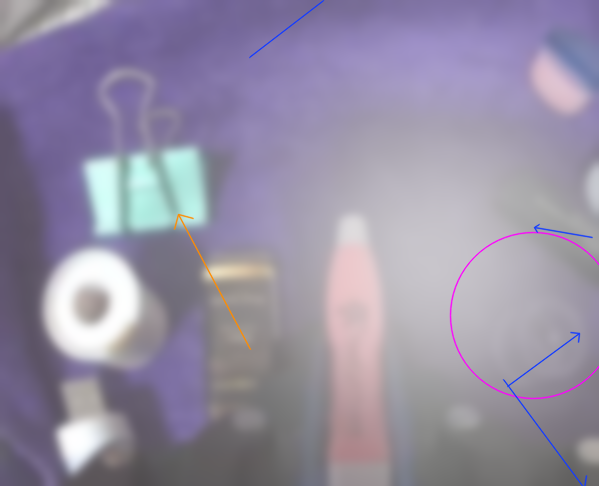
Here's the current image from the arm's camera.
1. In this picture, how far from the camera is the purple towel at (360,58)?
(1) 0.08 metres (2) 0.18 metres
2
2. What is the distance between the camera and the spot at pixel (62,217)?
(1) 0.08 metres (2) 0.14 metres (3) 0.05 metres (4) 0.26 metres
2
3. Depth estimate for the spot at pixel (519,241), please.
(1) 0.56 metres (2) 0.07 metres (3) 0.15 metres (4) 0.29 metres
3
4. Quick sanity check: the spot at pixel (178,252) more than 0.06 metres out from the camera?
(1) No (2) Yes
2
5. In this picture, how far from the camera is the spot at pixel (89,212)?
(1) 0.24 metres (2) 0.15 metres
2
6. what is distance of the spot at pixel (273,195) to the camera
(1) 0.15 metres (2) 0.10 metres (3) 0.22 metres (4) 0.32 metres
1
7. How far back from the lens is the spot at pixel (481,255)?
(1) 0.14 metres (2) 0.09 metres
1
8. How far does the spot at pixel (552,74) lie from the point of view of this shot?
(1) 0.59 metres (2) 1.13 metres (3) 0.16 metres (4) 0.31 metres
3
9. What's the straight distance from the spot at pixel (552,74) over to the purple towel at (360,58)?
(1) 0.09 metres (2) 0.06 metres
1
